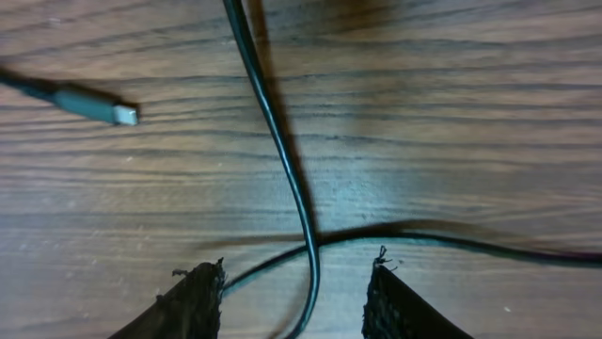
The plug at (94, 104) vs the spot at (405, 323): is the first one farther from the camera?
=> yep
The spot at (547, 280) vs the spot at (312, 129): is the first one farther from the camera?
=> yep
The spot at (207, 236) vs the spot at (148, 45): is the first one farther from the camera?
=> yep
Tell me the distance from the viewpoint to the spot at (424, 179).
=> 0.125 meters
